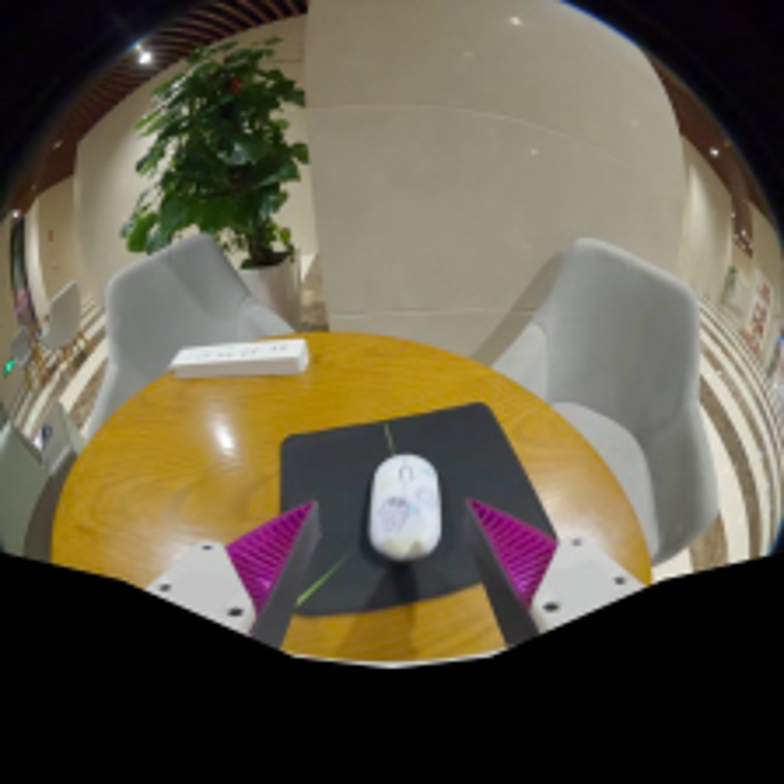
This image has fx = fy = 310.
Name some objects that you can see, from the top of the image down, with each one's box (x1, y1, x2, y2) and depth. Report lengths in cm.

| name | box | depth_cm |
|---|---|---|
| gray chair | [84, 234, 294, 441] | 80.5 |
| white plant pot | [238, 252, 301, 329] | 153.7 |
| white rectangular box | [172, 340, 308, 378] | 39.5 |
| black mouse pad | [280, 402, 556, 616] | 31.0 |
| white computer mouse | [368, 455, 441, 560] | 24.0 |

